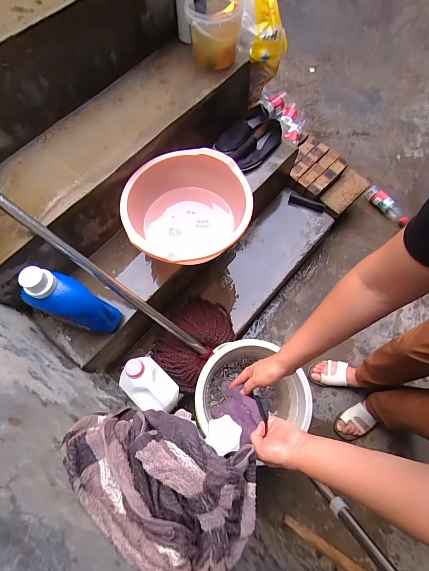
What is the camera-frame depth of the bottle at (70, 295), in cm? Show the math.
Edges: (17, 277), (121, 321)
Real span across the view: about 27.0 cm
Apparent span = sqrt((121 - 17)^2 + (321 - 277)^2) = 113 px
Focal length: about 290 px
Depth = focal length * real span / apparent span = 290 * 27.0 / 113 = 69.3 cm
